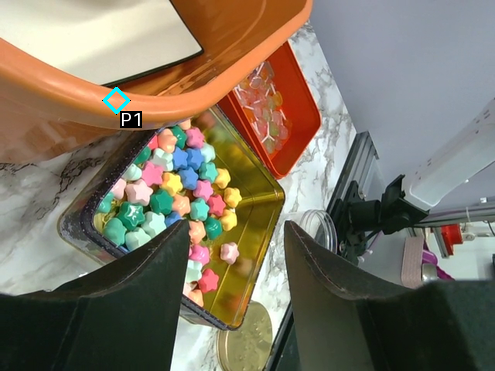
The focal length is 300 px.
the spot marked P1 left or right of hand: Left.
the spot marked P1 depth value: 9.0 cm.
